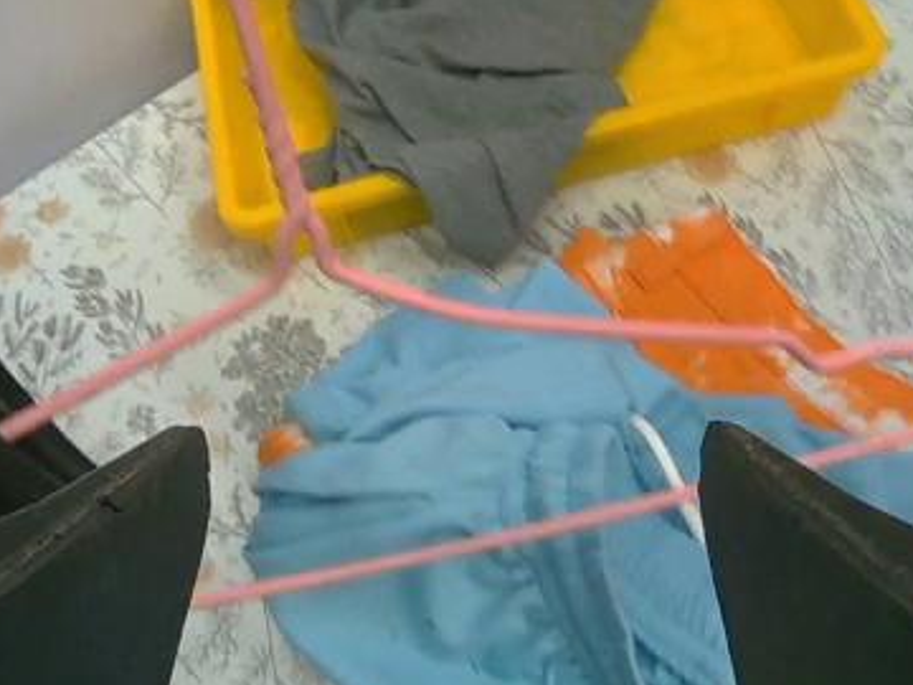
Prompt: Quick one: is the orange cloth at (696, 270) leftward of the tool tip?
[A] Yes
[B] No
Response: B

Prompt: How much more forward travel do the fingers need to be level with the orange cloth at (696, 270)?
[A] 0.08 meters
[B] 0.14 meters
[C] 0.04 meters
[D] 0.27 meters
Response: D

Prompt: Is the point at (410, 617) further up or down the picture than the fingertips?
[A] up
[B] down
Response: B

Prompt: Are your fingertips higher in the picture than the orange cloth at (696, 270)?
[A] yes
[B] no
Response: B

